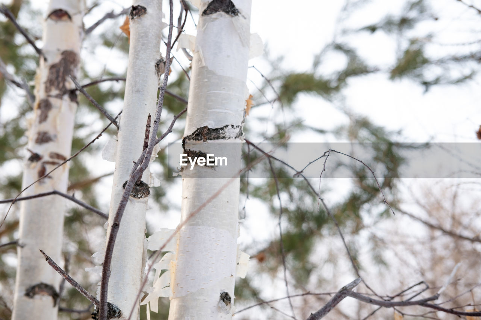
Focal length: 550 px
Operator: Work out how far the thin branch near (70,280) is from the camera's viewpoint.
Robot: 0.823 m.
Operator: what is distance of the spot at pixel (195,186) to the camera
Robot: 1.040 m.
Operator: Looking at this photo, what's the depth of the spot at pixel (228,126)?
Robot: 1.058 m.
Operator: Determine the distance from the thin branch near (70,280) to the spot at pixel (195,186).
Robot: 0.306 m.
